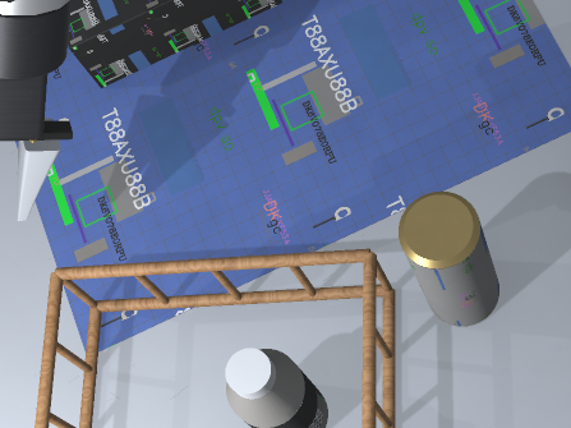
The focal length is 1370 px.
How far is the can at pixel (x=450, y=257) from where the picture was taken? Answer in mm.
859
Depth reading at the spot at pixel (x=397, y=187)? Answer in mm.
1031
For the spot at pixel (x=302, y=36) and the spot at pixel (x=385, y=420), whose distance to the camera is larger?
spot at pixel (x=302, y=36)
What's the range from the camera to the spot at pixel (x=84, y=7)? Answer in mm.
1076
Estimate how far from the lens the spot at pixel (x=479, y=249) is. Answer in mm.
874
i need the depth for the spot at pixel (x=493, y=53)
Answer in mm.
1054
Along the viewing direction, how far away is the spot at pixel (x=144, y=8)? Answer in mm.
1062
